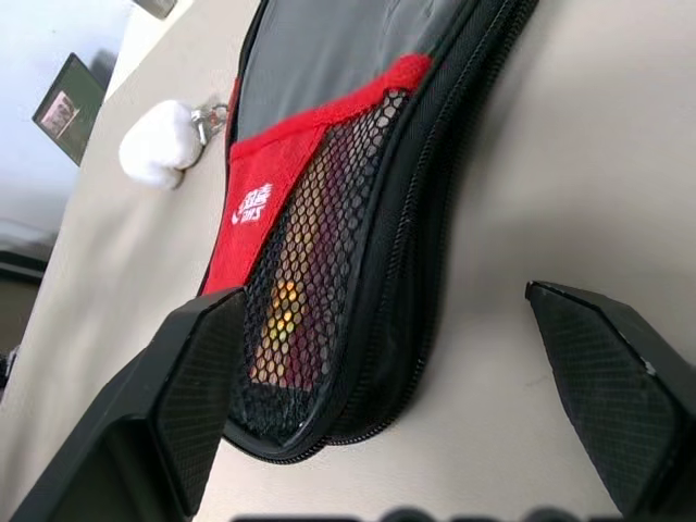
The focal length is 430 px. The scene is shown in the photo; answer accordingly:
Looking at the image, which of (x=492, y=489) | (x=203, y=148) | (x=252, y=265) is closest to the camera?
(x=492, y=489)

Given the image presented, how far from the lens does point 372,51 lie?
16.4cm

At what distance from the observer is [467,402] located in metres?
0.115

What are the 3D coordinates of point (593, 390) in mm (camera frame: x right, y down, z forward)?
(46, 24, 78)

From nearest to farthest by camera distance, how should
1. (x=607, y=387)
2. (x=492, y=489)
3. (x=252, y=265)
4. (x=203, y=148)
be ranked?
1. (x=607, y=387)
2. (x=492, y=489)
3. (x=252, y=265)
4. (x=203, y=148)

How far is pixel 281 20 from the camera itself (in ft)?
0.781

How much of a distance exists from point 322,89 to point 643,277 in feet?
0.463

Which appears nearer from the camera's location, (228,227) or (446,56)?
(446,56)

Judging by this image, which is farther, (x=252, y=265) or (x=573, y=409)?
(x=252, y=265)

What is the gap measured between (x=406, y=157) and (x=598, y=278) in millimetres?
59

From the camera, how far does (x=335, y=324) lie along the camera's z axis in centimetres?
12.0

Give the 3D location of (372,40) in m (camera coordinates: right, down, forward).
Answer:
(0.012, -0.087, 0.167)

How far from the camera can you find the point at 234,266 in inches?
7.20

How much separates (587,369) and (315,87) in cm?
15.9

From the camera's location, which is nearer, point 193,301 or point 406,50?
point 193,301

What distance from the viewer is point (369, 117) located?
0.136m

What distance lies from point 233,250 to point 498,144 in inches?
4.57

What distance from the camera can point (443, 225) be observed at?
0.135m

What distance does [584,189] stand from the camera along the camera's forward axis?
4.43 inches

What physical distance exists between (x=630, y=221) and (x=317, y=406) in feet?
0.303

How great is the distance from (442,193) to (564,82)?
1.85 inches

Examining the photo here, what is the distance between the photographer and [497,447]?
107 millimetres

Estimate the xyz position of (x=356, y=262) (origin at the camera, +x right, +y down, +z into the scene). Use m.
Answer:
(0.004, 0.001, 0.121)
